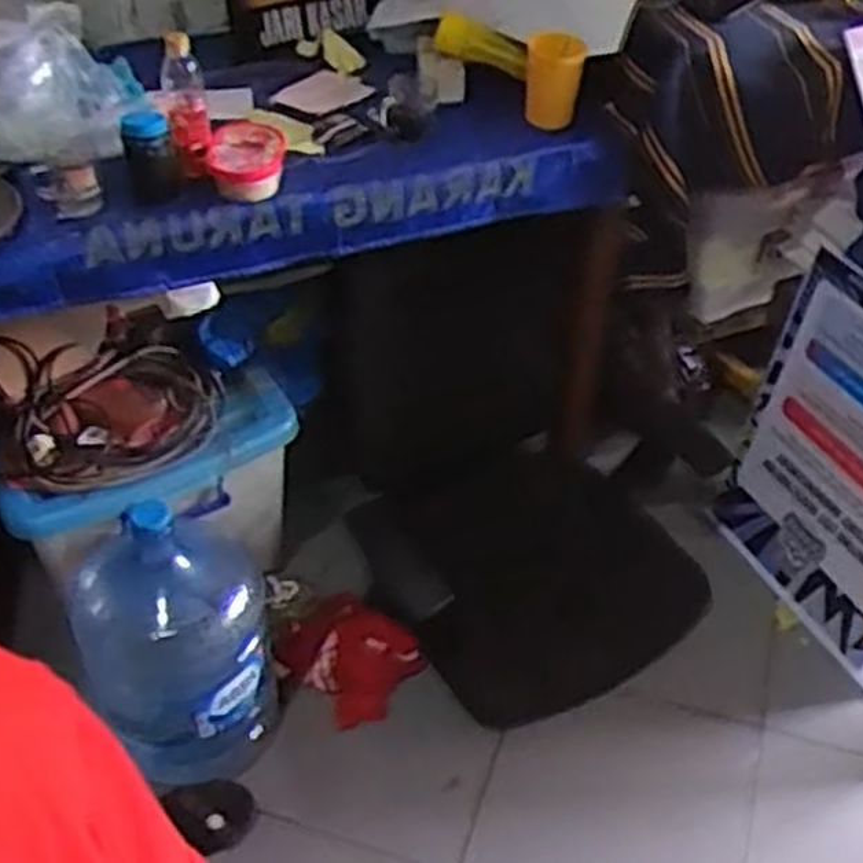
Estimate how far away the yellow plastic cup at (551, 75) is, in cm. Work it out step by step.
Opposite edges: (558, 31), (551, 132)
Real size ≈ 15.5 cm
Size in the image = sqrt((558 - 551)^2 + (132 - 31)^2) = 101 px
Focal length ≈ 1080 px
Distance from the camera = focal length * real size / size in the image = 1080 * 15.5 / 101 = 165.7 cm
